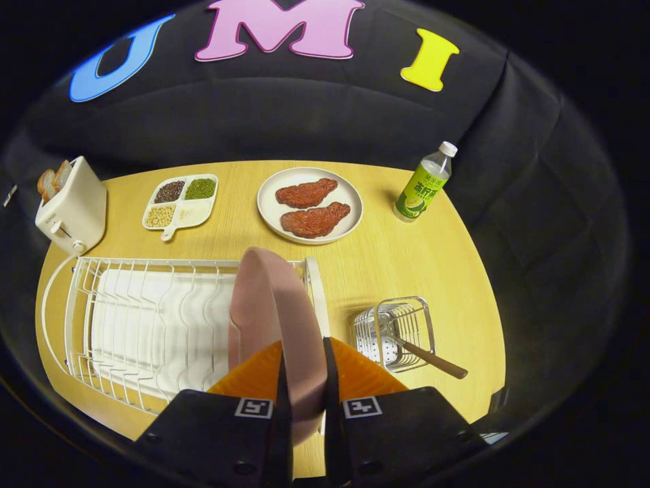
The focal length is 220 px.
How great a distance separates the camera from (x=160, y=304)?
0.813 feet

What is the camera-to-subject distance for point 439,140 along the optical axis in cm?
64.2

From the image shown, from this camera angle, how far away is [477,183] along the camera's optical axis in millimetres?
692

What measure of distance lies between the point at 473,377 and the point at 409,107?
30.36 inches

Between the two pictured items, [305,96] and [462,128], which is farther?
[462,128]

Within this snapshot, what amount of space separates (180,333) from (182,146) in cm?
51.1

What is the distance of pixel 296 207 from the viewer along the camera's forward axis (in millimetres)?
410

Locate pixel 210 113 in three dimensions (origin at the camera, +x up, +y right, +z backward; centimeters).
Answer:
(36.2, -26.2, -38.7)

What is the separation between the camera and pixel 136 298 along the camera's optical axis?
0.241 metres

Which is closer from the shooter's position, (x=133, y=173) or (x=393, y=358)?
(x=393, y=358)

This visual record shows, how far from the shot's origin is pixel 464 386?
0.255m

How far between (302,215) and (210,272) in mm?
188

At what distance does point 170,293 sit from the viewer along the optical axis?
0.261 metres

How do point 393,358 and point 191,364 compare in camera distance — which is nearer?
point 191,364

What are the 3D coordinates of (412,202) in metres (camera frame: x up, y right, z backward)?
(0.092, 0.172, -0.404)

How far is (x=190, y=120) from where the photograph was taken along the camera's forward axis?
1.248 ft

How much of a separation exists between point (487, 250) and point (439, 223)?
1.564 ft
